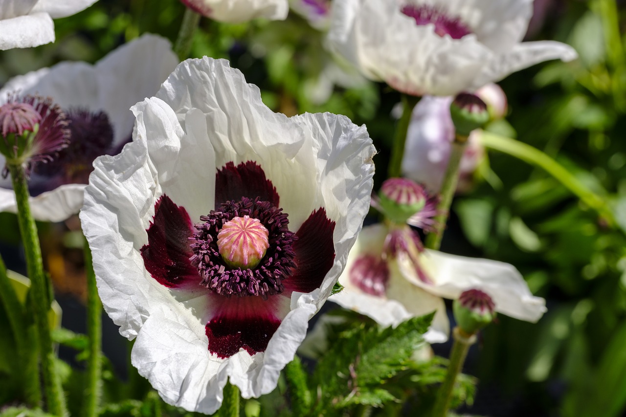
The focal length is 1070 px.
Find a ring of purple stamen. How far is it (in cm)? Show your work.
Pixel: (245, 276)
Opposite edges: (191, 257), (292, 245)
Size in pixels = √((292 - 191)² + (257 - 245)²) = 102 px
Real size ≈ 4.1 cm
Distance from the camera = focal length × real size / size in pixels = 1070 × 4.1 / 102 = 43.0 cm
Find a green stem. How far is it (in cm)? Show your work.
Pixel: (37, 292)
Opposite edges: (17, 166), (58, 414)
Size in pixels = √((58 - 17)² + (414 - 166)²) = 251 px
Real size ≈ 10.0 cm
Distance from the camera = focal length × real size / size in pixels = 1070 × 10.0 / 251 = 42.6 cm
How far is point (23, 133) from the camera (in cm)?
40.2
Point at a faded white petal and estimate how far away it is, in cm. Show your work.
Pixel: (480, 279)
Opposite edges: (402, 264), (545, 304)
Size in pixels = √((545 - 402)² + (304 - 264)²) = 148 px
Real size ≈ 6.8 cm
Distance from the camera = focal length × real size / size in pixels = 1070 × 6.8 / 148 = 49.2 cm
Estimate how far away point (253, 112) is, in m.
0.402
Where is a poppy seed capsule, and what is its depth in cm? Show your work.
Pixel: (473, 310)
Opposite edges: (461, 329), (485, 292)
Size in pixels = √((485 - 461)² + (329 - 292)²) = 44 px
Real size ≈ 1.8 cm
Distance from the camera = focal length × real size / size in pixels = 1070 × 1.8 / 44 = 43.8 cm
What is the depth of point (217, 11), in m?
0.481
